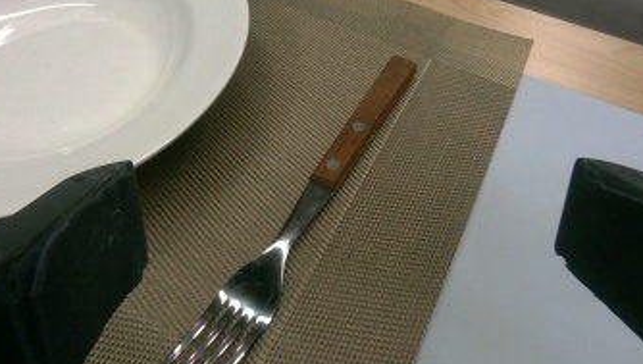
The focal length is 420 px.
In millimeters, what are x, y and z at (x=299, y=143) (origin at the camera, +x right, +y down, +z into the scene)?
(-11, -20, 217)

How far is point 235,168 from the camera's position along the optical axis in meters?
0.207

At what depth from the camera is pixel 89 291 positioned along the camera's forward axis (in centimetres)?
6.7

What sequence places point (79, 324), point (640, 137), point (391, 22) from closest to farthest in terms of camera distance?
1. point (79, 324)
2. point (640, 137)
3. point (391, 22)

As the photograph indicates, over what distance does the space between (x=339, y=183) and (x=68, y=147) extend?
129mm

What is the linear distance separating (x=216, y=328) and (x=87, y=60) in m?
0.169

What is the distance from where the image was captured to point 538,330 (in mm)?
170

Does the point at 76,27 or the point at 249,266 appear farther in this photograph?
the point at 76,27

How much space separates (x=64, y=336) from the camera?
6.1 centimetres

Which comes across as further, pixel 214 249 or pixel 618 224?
pixel 214 249

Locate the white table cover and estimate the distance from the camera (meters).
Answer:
(491, 289), 0.178 meters

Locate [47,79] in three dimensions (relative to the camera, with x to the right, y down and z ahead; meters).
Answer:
(-0.148, -0.055, 0.224)

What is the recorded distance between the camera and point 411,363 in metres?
0.160

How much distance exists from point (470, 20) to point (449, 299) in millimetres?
224

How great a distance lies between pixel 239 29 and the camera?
0.206 meters

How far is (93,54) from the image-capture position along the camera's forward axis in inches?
9.28

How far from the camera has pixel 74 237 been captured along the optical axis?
63 millimetres

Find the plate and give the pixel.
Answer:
(39, 68)

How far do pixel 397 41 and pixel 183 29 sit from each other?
12.9cm

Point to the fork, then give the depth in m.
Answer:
[299,232], 0.186 m
